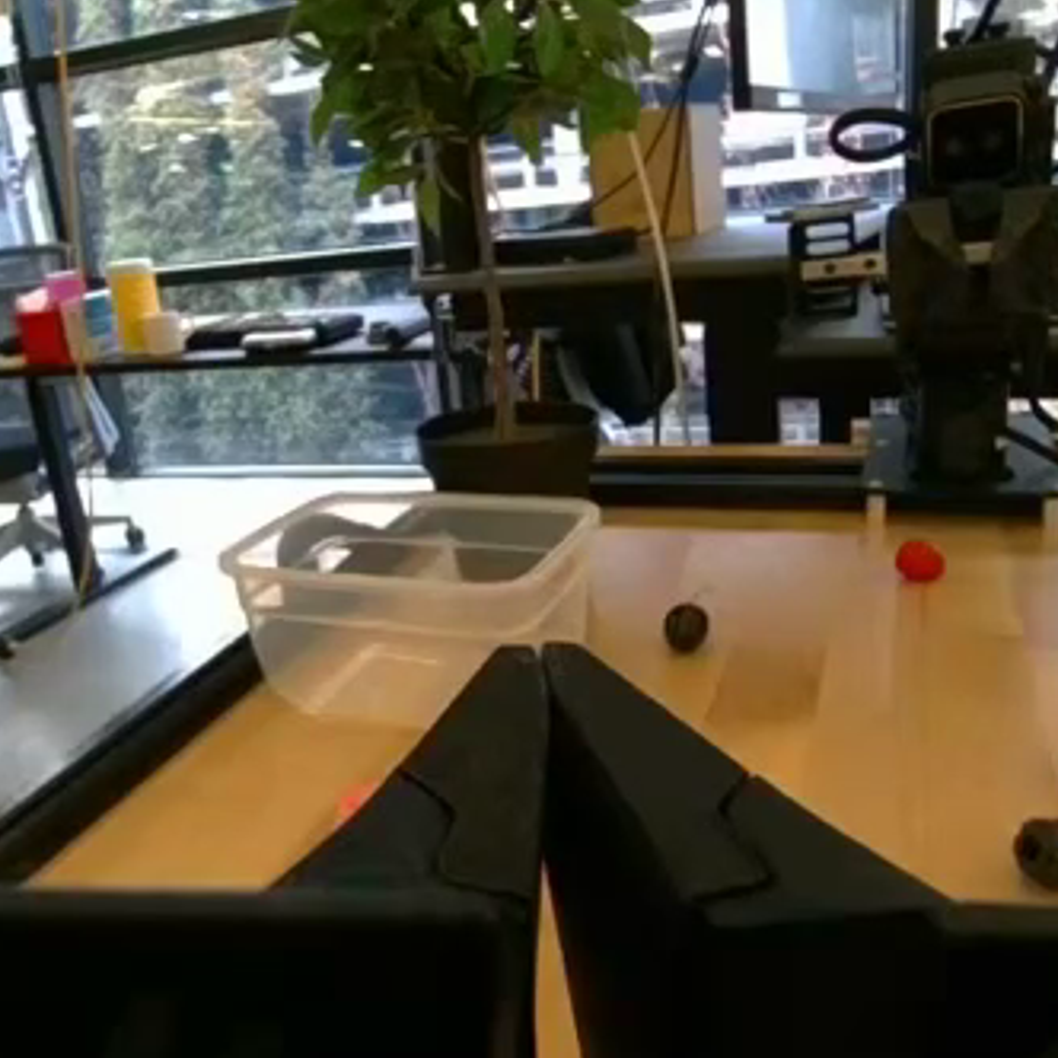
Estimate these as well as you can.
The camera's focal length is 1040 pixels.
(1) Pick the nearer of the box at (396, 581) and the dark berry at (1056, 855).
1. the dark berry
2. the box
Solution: 1. the dark berry
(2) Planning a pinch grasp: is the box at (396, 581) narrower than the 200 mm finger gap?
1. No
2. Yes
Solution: 2. Yes
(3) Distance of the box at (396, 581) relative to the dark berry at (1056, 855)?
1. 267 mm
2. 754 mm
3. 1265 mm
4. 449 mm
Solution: 1. 267 mm
